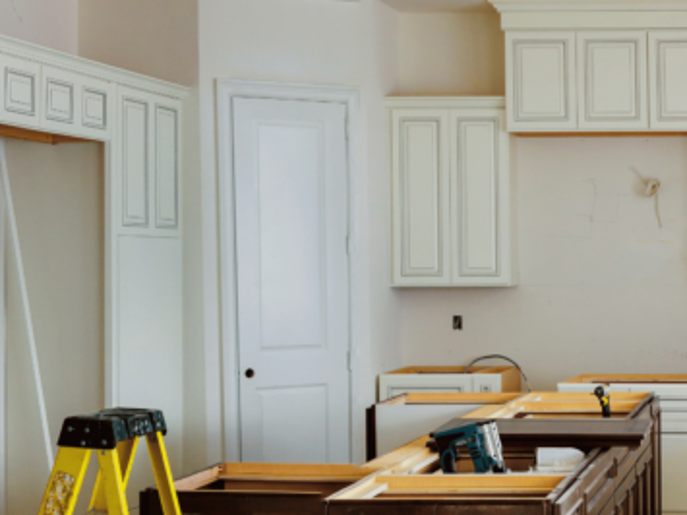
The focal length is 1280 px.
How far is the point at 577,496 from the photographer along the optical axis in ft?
12.9

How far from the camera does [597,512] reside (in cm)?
427

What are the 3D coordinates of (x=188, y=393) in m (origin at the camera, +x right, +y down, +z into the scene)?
(-0.85, 0.74, 6.95)

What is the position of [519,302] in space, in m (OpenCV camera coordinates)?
(1.09, 0.28, 8.07)

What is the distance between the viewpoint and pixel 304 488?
4131 millimetres

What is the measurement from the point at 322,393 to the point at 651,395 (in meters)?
1.87

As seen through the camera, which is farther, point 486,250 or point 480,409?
point 486,250

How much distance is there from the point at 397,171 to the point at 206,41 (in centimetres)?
143

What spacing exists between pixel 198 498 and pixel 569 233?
484cm

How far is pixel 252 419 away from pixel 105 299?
121 centimetres

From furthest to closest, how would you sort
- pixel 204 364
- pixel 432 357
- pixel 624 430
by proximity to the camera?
1. pixel 432 357
2. pixel 204 364
3. pixel 624 430

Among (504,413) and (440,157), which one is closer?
(504,413)

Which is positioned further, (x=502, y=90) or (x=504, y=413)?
(x=502, y=90)

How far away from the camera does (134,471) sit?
6.53 meters

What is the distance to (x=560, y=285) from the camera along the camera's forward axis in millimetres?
8063

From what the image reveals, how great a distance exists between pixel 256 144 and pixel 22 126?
1760mm

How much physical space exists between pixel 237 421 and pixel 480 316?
1.88m

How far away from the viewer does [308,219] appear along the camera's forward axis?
23.9 ft

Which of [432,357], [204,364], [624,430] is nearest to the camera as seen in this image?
[624,430]

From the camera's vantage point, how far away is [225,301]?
6.96 meters

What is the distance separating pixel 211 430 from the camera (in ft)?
22.7

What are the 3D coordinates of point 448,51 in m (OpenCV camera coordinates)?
(0.64, -1.27, 8.01)

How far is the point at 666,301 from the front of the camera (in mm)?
8012
